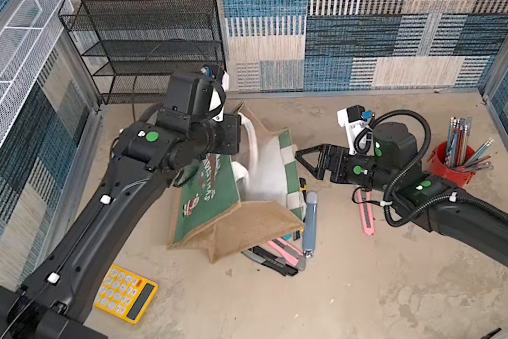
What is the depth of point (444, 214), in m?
0.592
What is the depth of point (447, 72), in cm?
122.7
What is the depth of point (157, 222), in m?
0.870
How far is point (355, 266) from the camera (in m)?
0.901
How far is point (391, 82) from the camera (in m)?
1.255
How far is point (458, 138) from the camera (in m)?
0.950
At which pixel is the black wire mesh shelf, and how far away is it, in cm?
(126, 43), 112.4 cm
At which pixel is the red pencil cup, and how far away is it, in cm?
(438, 161), 93.5 cm
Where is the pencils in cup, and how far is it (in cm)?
(458, 129), 94.8 cm
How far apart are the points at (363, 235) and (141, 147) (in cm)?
60.4
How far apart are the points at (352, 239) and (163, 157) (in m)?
0.579
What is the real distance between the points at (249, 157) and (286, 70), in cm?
41.3
